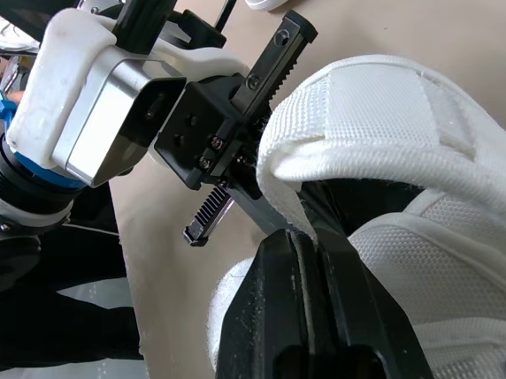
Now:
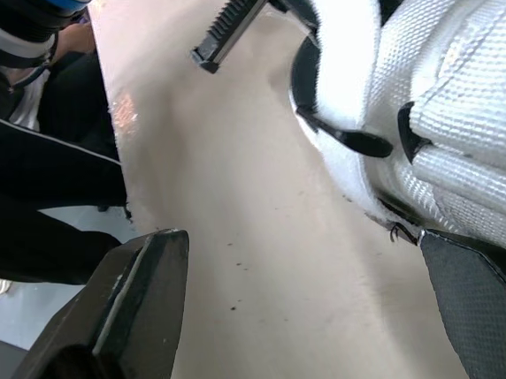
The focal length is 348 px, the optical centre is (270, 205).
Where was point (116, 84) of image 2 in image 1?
[124, 214]
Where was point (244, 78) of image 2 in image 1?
[233, 229]
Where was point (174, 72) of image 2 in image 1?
[173, 212]
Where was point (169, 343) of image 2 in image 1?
on the gripper
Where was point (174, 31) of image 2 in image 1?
hidden
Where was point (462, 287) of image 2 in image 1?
on the gripper
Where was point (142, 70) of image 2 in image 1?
[147, 204]
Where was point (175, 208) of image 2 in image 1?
[180, 360]
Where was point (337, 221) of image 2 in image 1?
out of view
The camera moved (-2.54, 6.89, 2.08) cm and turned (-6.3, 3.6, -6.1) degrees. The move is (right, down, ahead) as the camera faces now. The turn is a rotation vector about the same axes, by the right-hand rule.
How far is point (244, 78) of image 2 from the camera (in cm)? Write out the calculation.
Same point in image 1: (233, 229)
Lens distortion: small
With the camera's turn undone = (233, 229) rotated by (6.3, -3.6, 6.1) degrees = (210, 186)
Parallax in y = 186 - 78 = 108 px
Pixels from centre = 186 - 205 = -19 px
Depth = (focal length * move down - pixels from centre * move ahead) / parallax = (348 * 6.89 - (-19) * 2.08) / 108 = (2397.72 - (-39.52)) / 108 = 2437.24 / 108 = 22.6 cm
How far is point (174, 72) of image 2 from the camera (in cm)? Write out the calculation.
Same point in image 1: (173, 212)
Lens distortion: small
With the camera's turn undone = (173, 212) rotated by (6.3, -3.6, 6.1) degrees = (150, 162)
Parallax in y = 162 - 72 = 90 px
Pixels from centre = 162 - 205 = -43 px
Depth = (focal length * move down - pixels from centre * move ahead) / parallax = (348 * 6.89 - (-43) * 2.08) / 90 = (2397.72 - (-89.44)) / 90 = 2487.16 / 90 = 27.6 cm
